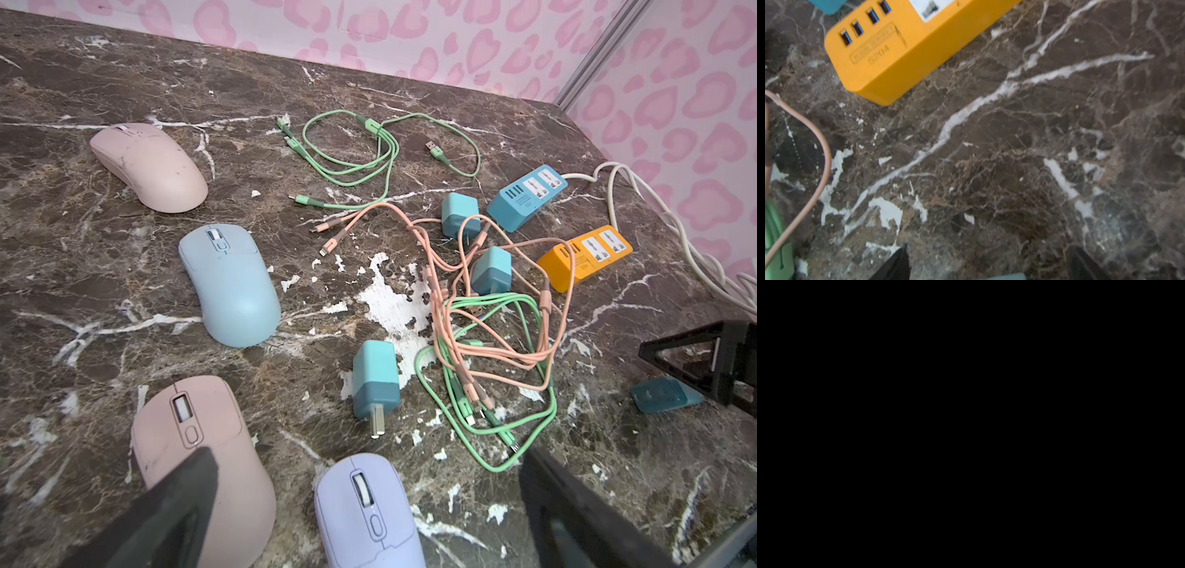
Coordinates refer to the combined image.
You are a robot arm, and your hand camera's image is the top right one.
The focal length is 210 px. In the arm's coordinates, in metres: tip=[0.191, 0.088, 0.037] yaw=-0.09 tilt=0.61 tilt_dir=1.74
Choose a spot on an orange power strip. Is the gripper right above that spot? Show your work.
Orange power strip: at (937, 14)
Where the gripper would land: (998, 214)
Error right in the image ≈ -0.035 m
Error up in the image ≈ 0.113 m
Image right, in the arm's axes = (cos(yaw), sin(yaw)) = (cos(-0.09), sin(-0.09)) = (0.996, -0.090)
Image up, in the arm's axes = (-sin(yaw), cos(yaw)) = (0.090, 0.996)
Move = error right * image right + error up * image up = -0.035 * (0.996, -0.090) + 0.113 * (0.090, 0.996) = (-0.025, 0.116) m
Target = tip + move = (0.191, 0.088) + (-0.025, 0.116) = (0.166, 0.204) m
Distance to move = sqrt((-0.025)^2 + 0.116^2) = 0.119 m
Lined up (within 0.02 m)? 0.119 >= 0.02, so no
